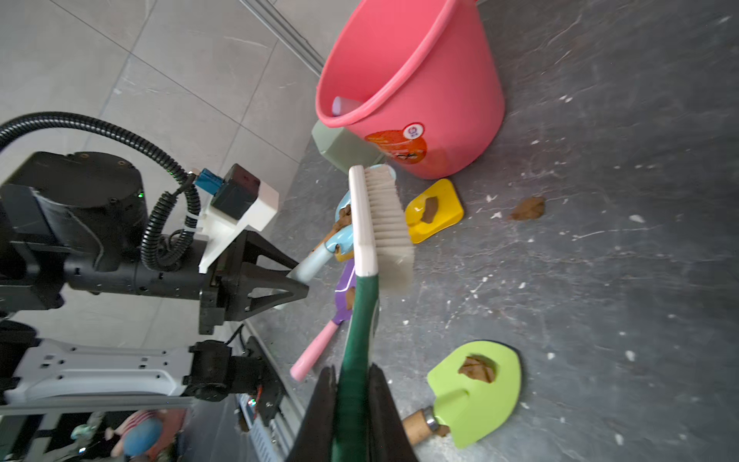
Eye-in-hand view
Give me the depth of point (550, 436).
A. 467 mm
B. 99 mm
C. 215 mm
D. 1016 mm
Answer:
C. 215 mm
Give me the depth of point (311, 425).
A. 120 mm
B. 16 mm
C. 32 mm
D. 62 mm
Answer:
D. 62 mm
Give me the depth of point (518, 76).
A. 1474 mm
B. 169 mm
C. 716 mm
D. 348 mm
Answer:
D. 348 mm
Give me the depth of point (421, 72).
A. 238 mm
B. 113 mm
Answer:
A. 238 mm
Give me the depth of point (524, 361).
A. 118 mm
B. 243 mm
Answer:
B. 243 mm
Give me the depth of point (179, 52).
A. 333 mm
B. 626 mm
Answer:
B. 626 mm
